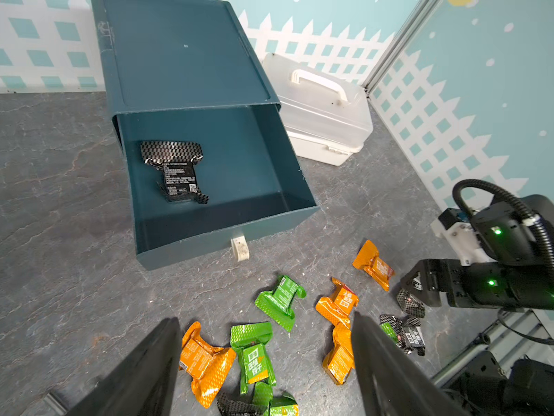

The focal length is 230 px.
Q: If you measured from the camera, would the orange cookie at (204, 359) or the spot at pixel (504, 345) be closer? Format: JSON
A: {"estimate": "orange cookie at (204, 359)"}
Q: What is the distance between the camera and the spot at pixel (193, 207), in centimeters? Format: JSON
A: {"estimate_cm": 27.0}
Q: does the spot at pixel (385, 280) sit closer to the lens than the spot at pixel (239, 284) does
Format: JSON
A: {"estimate": false}
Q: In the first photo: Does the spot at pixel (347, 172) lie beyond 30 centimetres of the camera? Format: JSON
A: {"estimate": true}
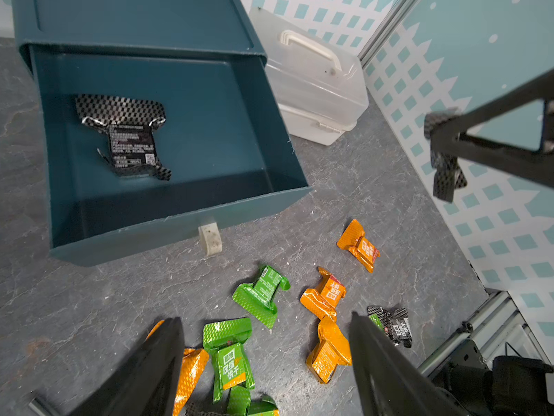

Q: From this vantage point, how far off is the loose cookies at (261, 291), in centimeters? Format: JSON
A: {"estimate_cm": 35.0}
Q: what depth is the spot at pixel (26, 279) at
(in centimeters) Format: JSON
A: {"estimate_cm": 25.8}
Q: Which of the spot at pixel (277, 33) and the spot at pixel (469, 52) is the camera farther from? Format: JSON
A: {"estimate": "spot at pixel (469, 52)"}
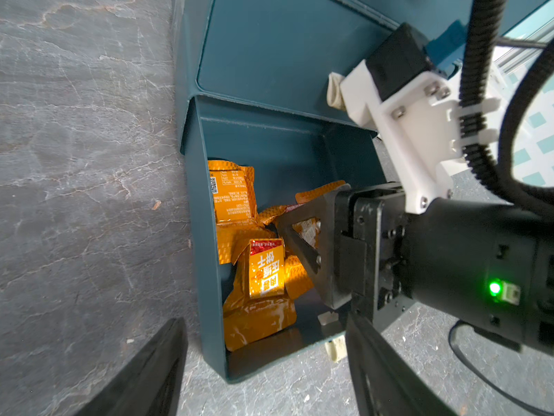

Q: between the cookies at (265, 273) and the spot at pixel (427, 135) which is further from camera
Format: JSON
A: {"estimate": "cookies at (265, 273)"}
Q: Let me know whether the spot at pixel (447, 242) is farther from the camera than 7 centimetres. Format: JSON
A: {"estimate": true}
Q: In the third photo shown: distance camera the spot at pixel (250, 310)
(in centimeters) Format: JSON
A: {"estimate_cm": 17.6}
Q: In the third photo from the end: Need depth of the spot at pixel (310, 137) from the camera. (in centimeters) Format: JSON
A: {"estimate_cm": 50.7}
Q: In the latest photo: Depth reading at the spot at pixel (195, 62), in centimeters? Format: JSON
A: {"estimate_cm": 12.8}
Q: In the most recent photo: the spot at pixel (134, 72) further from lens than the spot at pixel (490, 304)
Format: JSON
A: {"estimate": true}
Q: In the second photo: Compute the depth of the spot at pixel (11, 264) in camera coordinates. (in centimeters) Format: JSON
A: {"estimate_cm": 25.7}
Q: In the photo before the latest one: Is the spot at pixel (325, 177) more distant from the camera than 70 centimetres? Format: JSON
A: {"estimate": false}
